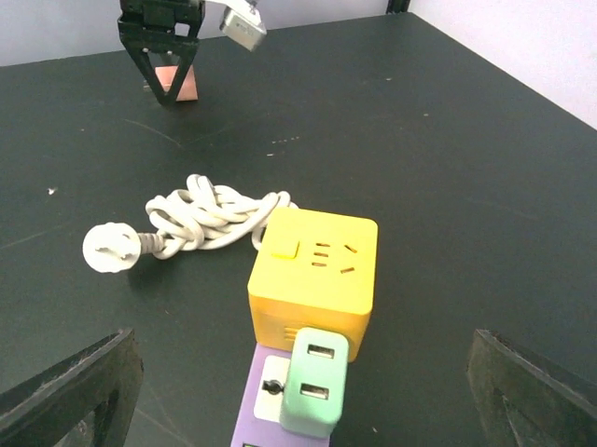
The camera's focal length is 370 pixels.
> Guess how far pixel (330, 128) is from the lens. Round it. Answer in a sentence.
Along the camera's viewing axis, pixel (330, 128) is 16 in out.
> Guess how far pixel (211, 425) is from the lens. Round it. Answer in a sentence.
Along the camera's viewing axis, pixel (211, 425) is 8 in out.
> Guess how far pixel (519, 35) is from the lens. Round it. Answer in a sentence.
Along the camera's viewing axis, pixel (519, 35) is 20 in out.
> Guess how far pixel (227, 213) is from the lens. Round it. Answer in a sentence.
Along the camera's viewing axis, pixel (227, 213) is 11 in out.
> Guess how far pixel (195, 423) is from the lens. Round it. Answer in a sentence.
Along the camera's viewing axis, pixel (195, 423) is 8 in out.
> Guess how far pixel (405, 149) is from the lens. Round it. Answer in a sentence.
Along the camera's viewing axis, pixel (405, 149) is 15 in out.
